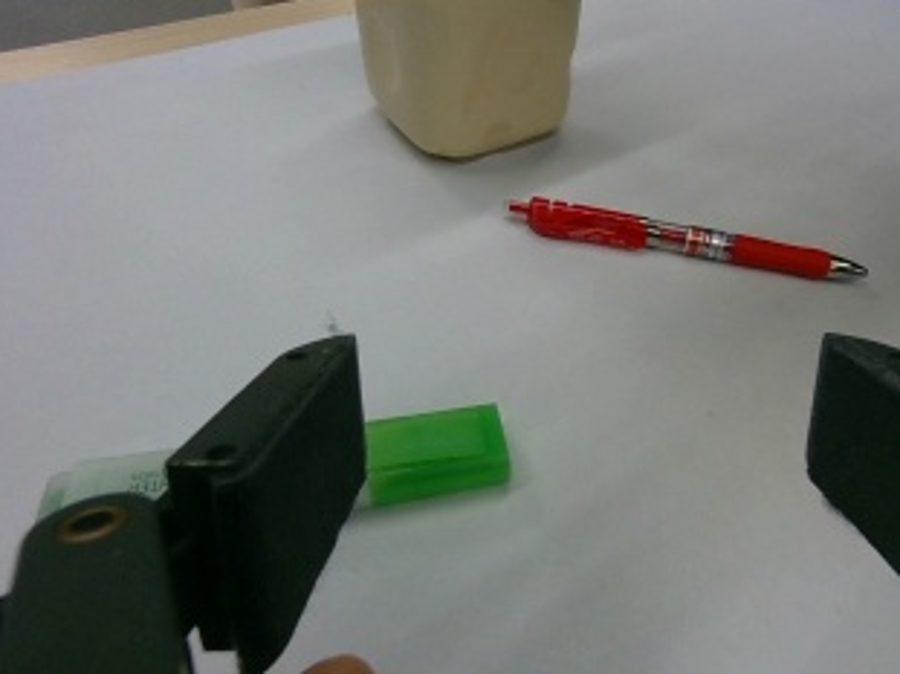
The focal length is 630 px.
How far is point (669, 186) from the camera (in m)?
0.300
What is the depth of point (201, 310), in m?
0.223
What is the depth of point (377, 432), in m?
0.178
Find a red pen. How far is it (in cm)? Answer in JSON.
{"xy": [565, 221], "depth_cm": 26.1}
